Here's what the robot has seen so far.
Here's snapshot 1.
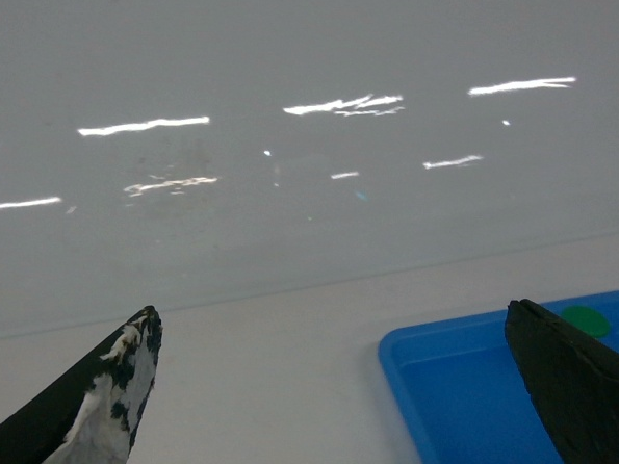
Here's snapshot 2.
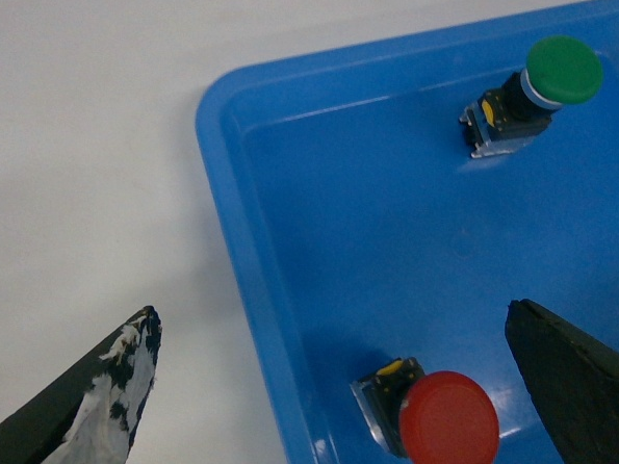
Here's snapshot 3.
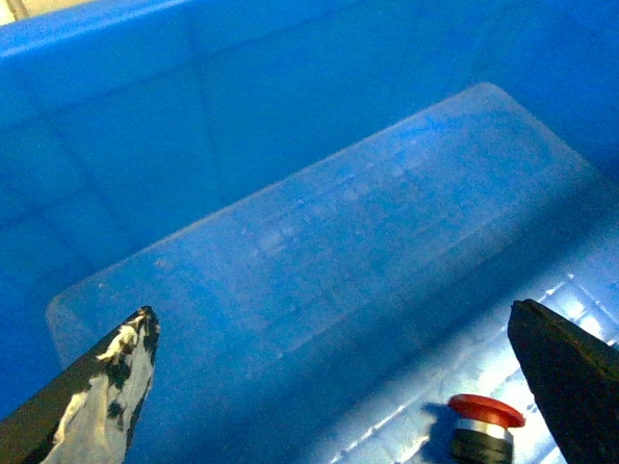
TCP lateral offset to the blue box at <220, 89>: Left by 4.8 cm.
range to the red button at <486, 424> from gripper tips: 17.7 cm.
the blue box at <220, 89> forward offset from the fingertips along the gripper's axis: 14.3 cm.
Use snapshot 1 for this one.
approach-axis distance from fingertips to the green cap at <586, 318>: 21.0 cm.
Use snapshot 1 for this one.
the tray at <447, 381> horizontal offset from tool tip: Right by 14.0 cm.
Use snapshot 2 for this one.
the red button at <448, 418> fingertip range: 8.6 cm.
